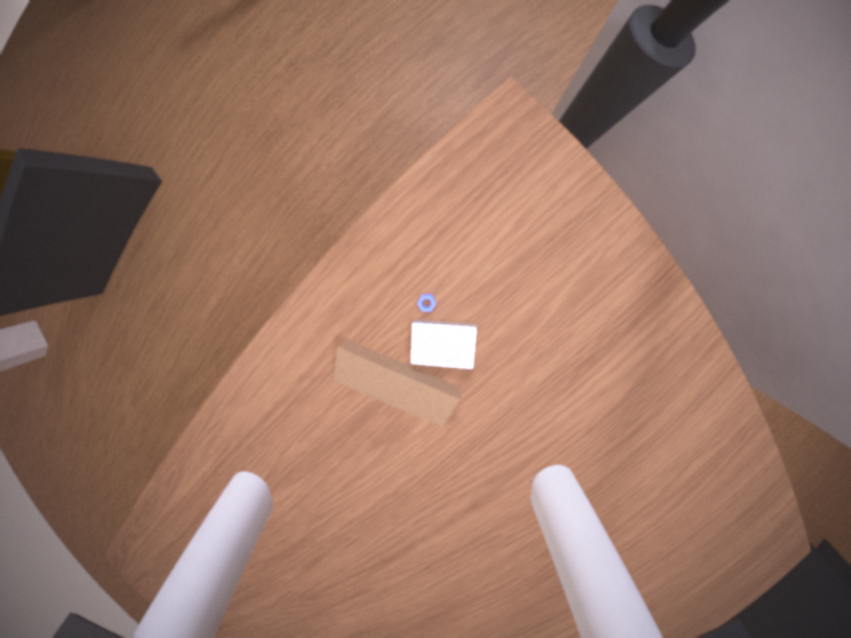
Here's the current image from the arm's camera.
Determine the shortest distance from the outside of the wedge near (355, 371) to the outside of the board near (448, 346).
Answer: around 0.009 m
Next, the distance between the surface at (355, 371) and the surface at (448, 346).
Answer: around 0.105 m
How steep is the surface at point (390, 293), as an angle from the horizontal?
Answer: around 0°
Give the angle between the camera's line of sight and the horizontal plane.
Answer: around 77°
